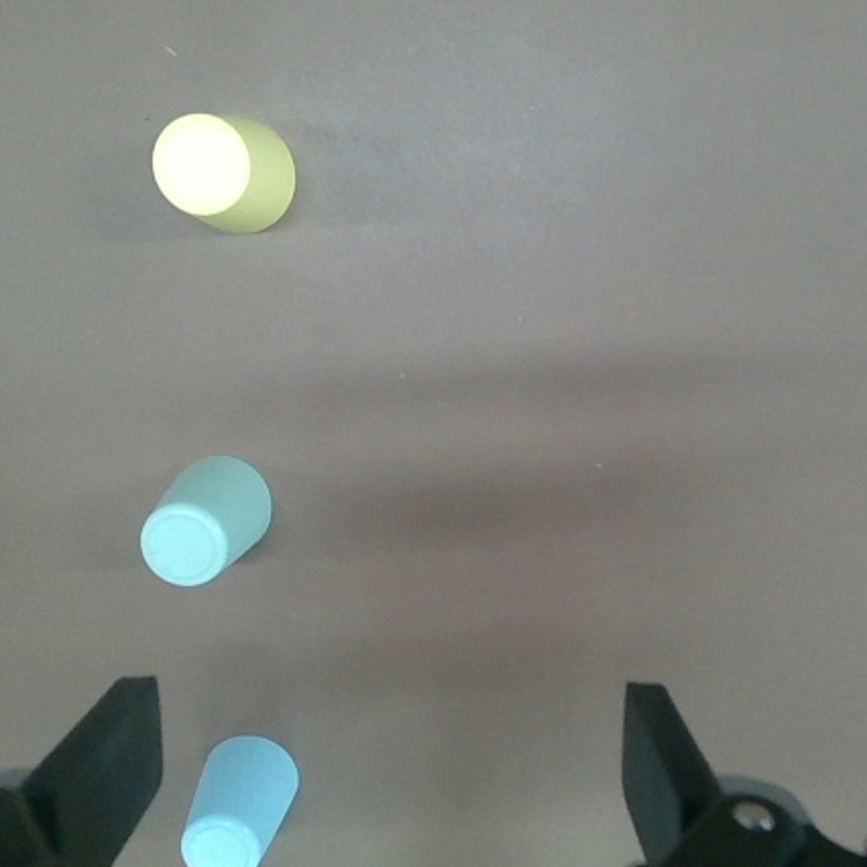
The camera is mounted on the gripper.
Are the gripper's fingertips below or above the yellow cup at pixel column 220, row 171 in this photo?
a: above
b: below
b: below
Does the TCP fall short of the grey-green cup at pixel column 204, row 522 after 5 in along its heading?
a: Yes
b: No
a: Yes
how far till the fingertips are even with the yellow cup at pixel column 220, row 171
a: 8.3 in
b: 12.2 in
b: 12.2 in
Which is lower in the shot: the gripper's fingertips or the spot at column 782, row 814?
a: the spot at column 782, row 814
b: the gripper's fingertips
a: the spot at column 782, row 814
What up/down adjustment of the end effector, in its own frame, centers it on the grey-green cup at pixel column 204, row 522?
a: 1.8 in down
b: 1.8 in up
a: 1.8 in down
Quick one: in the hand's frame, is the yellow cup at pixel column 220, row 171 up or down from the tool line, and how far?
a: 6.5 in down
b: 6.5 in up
b: 6.5 in up
